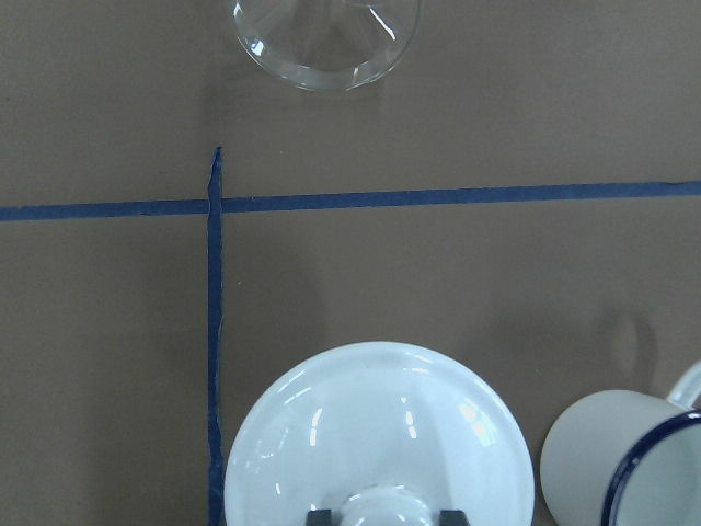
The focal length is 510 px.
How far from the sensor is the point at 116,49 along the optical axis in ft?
1.134

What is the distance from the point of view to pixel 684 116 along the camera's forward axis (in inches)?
13.10

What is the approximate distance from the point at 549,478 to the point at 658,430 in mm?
92

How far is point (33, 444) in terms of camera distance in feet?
1.067

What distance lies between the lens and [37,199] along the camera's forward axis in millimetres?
338

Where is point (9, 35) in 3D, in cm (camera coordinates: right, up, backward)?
(-23.5, 15.8, -34.8)

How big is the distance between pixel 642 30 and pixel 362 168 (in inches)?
8.26

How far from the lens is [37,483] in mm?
323

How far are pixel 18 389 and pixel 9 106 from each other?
0.190 meters

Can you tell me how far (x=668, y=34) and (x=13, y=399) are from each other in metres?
0.494

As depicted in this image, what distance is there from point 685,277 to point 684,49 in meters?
0.152

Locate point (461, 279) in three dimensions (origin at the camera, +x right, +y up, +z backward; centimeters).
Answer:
(7.2, -1.0, -32.8)

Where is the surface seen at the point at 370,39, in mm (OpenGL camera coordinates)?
(14, 152, -343)

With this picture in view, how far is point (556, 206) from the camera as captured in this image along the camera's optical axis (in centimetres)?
33.0

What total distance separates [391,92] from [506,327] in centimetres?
17.1

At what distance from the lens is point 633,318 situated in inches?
12.72

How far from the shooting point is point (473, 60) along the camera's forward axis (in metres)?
0.340

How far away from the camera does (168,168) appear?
0.338m
